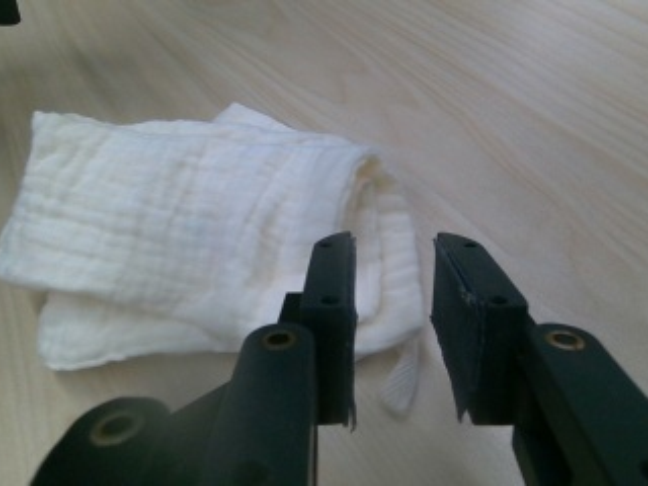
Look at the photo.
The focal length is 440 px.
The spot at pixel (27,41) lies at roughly 335 mm from the camera.
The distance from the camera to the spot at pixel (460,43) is 217 mm.
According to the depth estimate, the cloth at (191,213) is 156 mm from the camera.
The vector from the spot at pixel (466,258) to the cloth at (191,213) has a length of 102 mm.
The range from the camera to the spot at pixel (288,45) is 252 mm.
